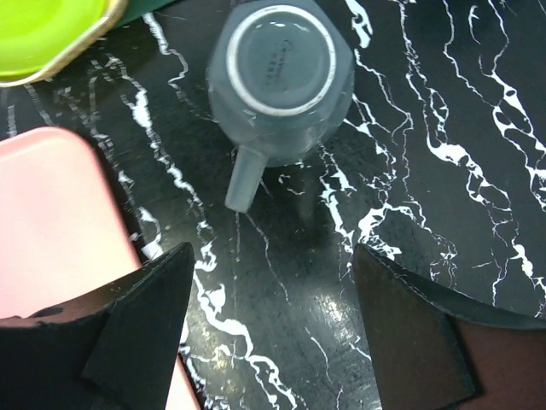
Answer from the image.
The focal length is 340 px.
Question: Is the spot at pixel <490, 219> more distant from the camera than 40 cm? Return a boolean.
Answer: False

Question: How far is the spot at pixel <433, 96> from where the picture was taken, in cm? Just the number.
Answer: 25.5

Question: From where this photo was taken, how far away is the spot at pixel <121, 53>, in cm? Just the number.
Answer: 24.8

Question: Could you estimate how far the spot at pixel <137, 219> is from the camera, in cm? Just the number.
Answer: 26.0

